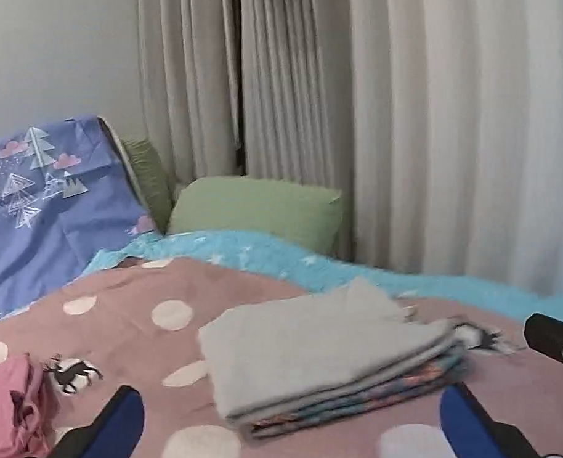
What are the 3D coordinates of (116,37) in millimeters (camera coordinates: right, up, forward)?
(-645, 775, 1255)

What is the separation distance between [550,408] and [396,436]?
0.18 m

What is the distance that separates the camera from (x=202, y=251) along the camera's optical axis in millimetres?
768

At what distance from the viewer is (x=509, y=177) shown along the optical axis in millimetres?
724

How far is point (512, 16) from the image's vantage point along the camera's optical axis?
60.7 cm

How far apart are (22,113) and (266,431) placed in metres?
1.27

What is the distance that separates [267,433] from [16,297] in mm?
788

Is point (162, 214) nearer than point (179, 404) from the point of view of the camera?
No

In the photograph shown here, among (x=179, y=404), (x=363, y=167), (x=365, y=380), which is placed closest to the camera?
(x=365, y=380)

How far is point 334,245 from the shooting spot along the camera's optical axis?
0.88m

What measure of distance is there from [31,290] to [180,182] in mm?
724

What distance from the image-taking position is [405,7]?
2.533 feet

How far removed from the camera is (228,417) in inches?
10.54

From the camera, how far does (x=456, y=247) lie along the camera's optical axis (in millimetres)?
856

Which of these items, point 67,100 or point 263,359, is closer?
point 263,359

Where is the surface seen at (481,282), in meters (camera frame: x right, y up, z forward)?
(0.322, -0.078, 0.543)

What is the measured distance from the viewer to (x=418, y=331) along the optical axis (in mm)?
332

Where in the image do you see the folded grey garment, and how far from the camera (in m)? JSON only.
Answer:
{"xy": [318, 357], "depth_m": 0.329}
